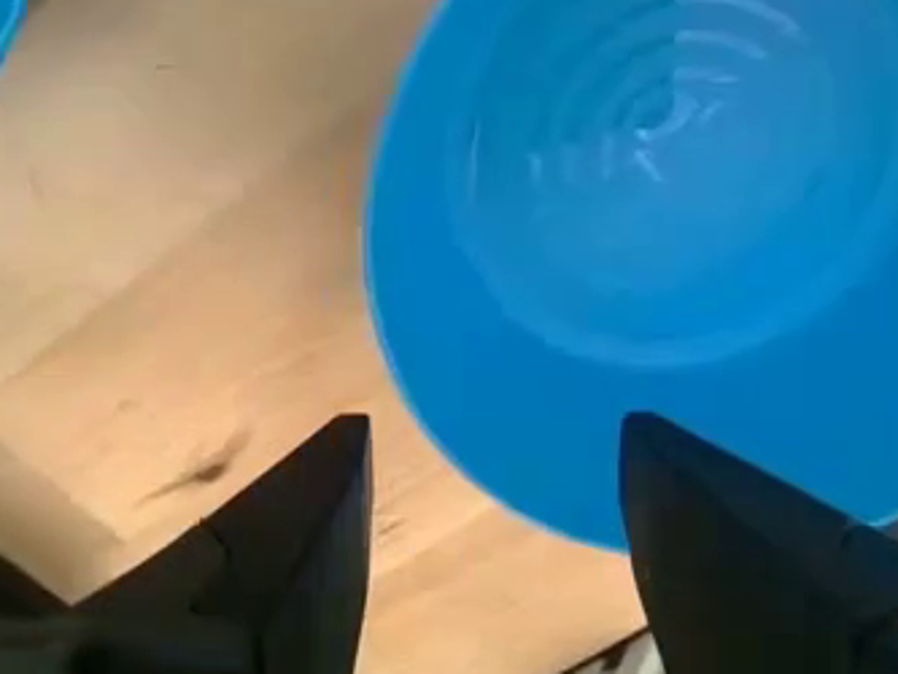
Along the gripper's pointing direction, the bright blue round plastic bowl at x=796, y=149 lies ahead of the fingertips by 6.8 centimeters.
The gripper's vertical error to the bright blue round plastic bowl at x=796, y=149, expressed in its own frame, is 2.8 centimeters up.
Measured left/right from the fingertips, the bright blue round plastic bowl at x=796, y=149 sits 6.0 centimeters right.
